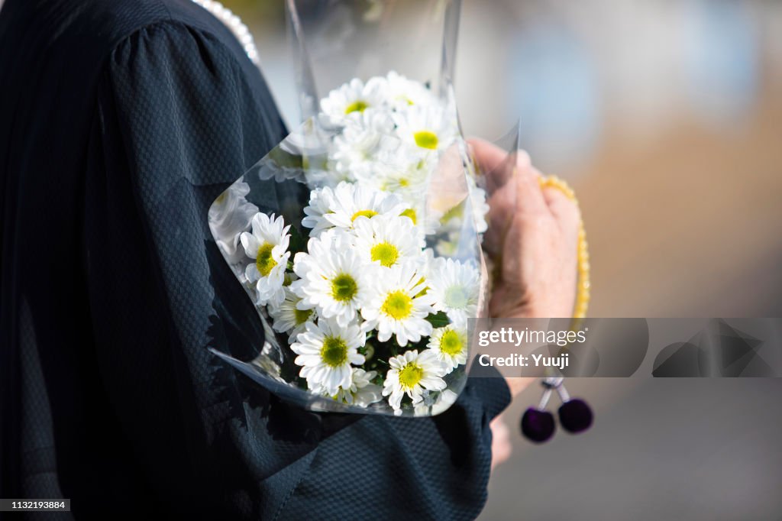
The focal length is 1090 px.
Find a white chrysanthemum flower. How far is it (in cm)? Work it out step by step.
Position in the image: (332, 278)
Edges: (321, 234), (346, 325)
Size in the image = √((346 - 321)² + (325 - 234)²) = 94 px
Physical size ≈ 5.0 cm
Depth = focal length × physical size / size in the image = 1090 × 5.0 / 94 = 58.0 cm
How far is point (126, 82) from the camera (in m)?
0.604
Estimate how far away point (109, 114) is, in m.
0.608
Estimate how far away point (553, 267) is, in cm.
75.1
